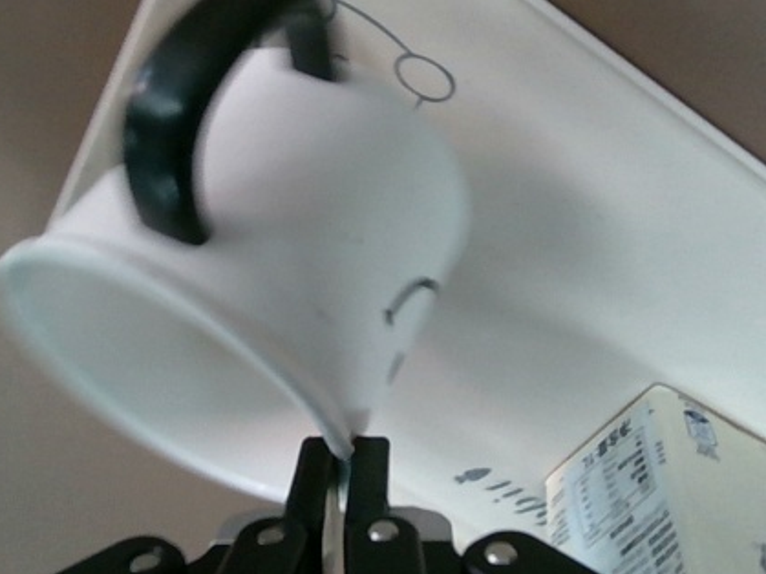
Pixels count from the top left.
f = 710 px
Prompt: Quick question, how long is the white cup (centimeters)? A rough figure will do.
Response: about 11 cm

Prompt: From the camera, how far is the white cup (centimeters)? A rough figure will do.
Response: about 12 cm

